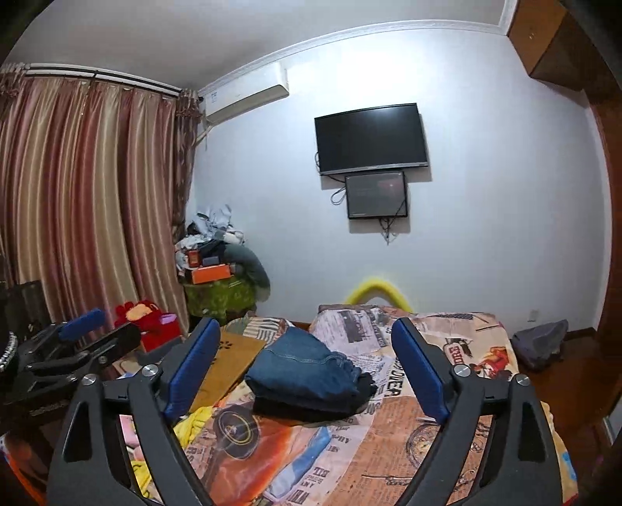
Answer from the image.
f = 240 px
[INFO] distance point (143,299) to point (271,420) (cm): 151.0
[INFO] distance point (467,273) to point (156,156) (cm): 250.4
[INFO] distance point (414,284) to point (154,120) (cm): 244.6
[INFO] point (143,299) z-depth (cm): 146.4
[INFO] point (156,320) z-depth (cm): 101.9
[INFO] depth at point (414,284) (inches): 57.2
